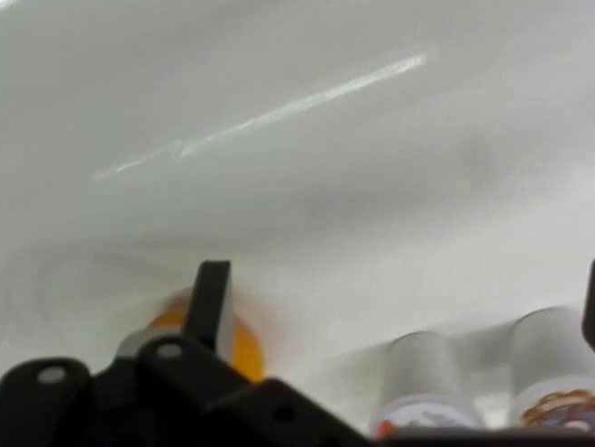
The orange at pixel column 248, row 351 and point column 405, row 162 are 111 mm apart.
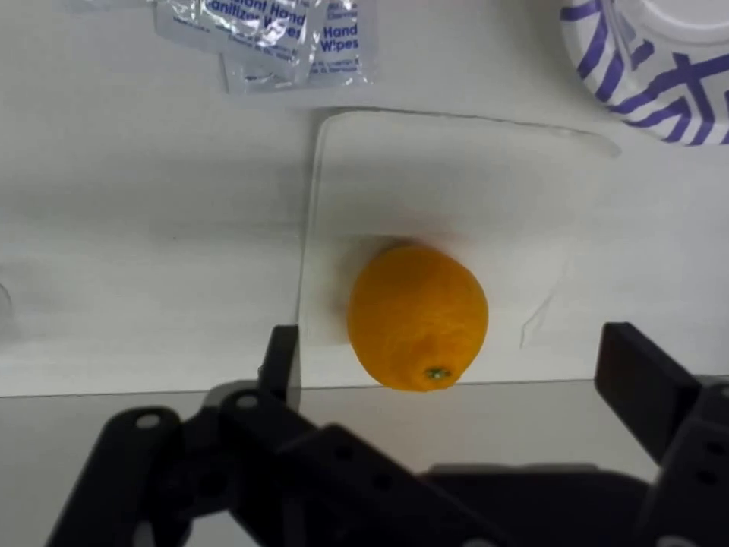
The orange at pixel column 418, row 317 and point column 17, row 488 are 207 mm apart.
